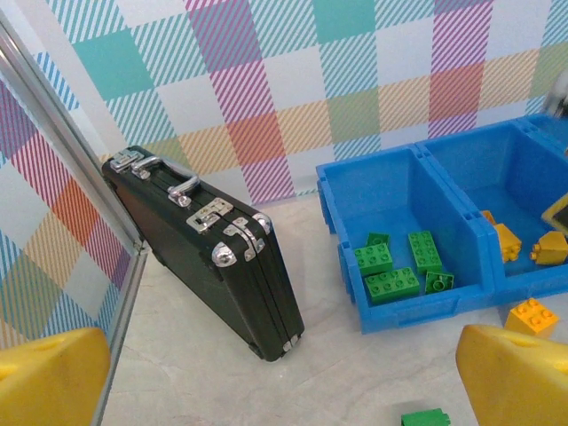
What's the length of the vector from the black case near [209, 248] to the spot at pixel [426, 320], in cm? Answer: approx 27.1 cm
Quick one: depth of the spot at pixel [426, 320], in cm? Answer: I'd say 40.4 cm.
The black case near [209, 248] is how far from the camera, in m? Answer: Looks like 0.303 m.
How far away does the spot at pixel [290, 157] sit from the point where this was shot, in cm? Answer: Approximately 64.7 cm.
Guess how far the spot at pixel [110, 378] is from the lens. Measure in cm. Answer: Its depth is about 47.4 cm.
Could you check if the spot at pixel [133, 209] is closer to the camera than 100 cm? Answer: Yep
